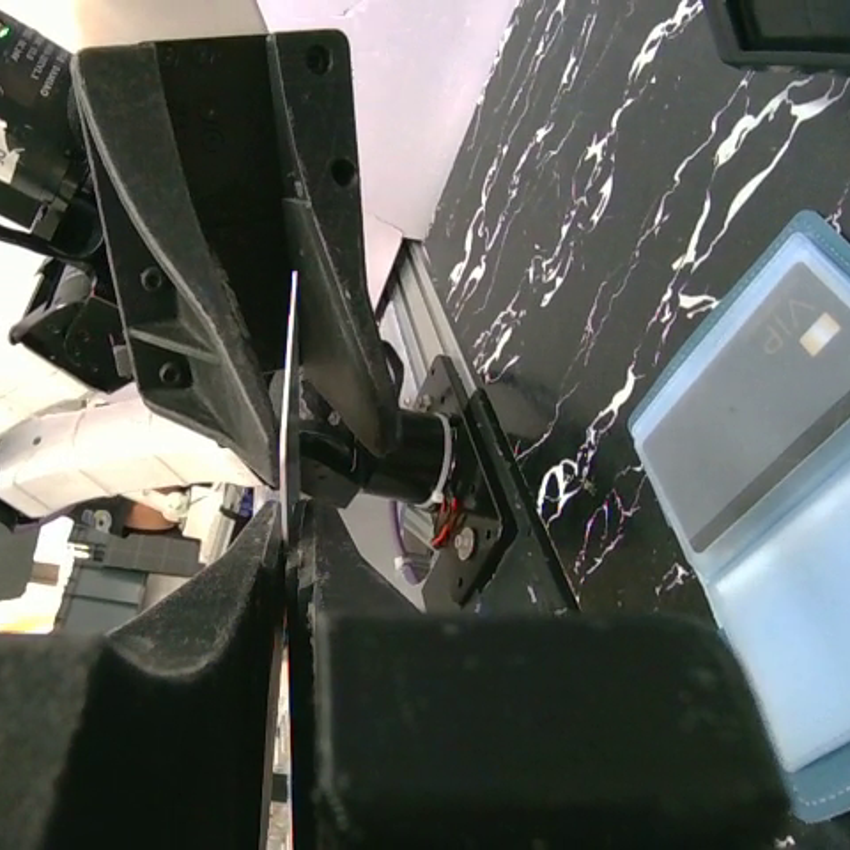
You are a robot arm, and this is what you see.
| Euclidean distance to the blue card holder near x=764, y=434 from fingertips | 16 centimetres |
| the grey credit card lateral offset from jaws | 15 centimetres to the right |
